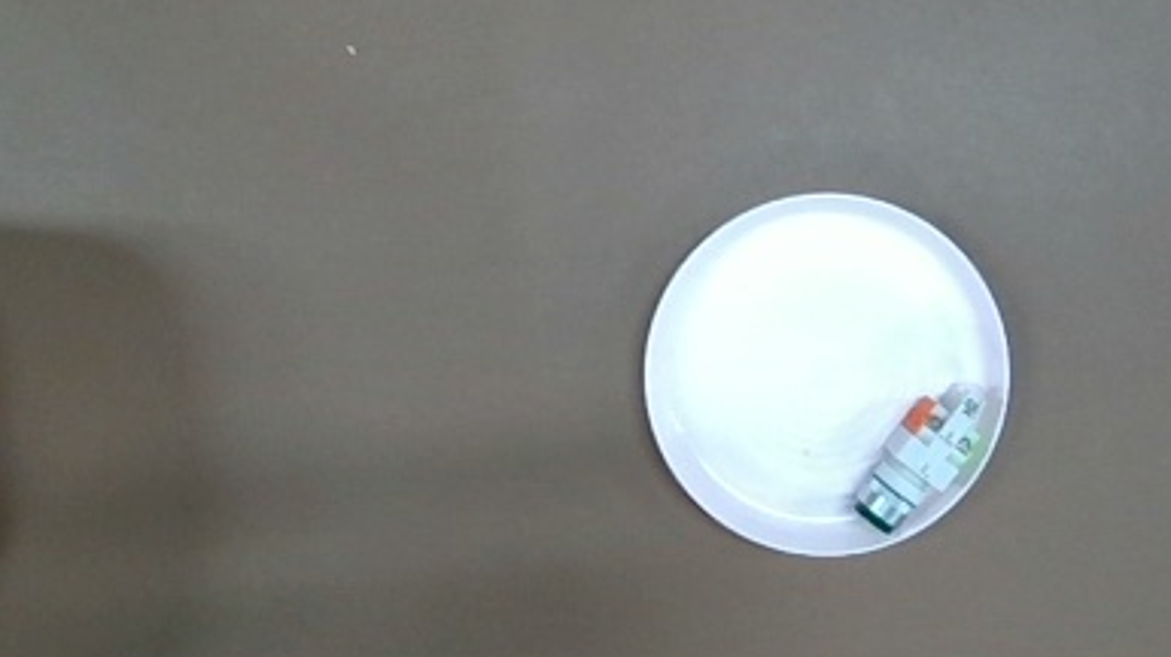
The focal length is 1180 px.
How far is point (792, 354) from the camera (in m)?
0.613
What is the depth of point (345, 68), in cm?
61.3
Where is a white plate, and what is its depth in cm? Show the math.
Location: (828, 311)
Endpoints: (646, 375), (1008, 375)
Size in pixels = 1008 − 646 = 362 px
Real size ≈ 18.5 cm
Distance from the camera = focal length × real size ÷ size in pixels = 1180 × 18.5 ÷ 362 = 60.3 cm
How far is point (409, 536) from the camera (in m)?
0.623
